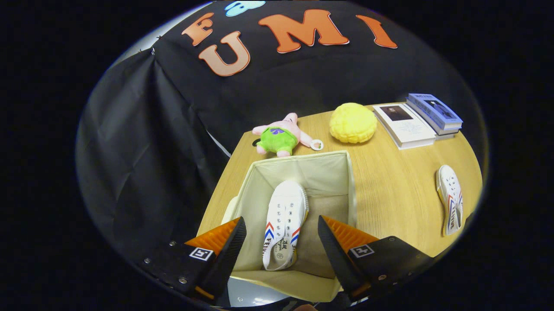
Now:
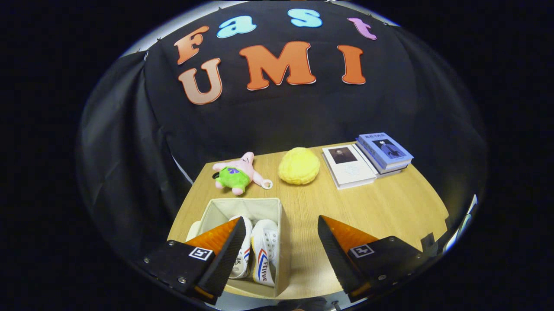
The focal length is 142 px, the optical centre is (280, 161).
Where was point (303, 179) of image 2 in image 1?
[361, 135]
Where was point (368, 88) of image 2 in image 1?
[402, 52]
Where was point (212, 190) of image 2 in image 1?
[253, 157]
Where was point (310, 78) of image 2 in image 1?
[342, 39]
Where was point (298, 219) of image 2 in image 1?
[360, 184]
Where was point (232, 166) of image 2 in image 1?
[275, 126]
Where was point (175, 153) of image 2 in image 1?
[209, 128]
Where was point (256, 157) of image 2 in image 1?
[299, 119]
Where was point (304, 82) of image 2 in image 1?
[338, 42]
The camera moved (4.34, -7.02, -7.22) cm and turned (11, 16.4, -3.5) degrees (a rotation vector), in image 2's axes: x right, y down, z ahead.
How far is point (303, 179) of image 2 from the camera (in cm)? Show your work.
Match in image 1: (361, 135)
Lens distortion: too large to triangulate
Depth: about 49.9 cm
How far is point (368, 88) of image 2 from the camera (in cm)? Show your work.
Match in image 1: (402, 52)
Lens distortion: too large to triangulate
Depth: about 61.1 cm
